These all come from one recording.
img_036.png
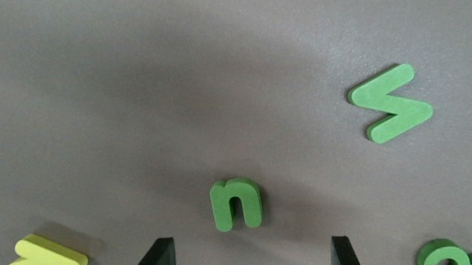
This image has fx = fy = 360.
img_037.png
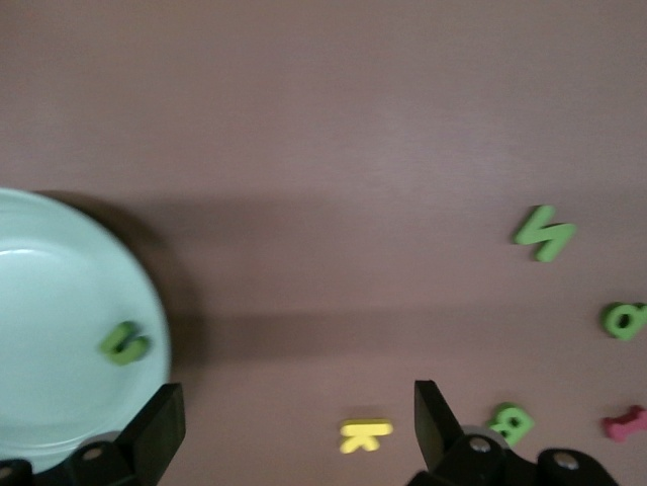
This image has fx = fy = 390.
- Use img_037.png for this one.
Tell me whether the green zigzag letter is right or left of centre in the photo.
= right
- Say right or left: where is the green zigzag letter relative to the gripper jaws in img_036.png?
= right
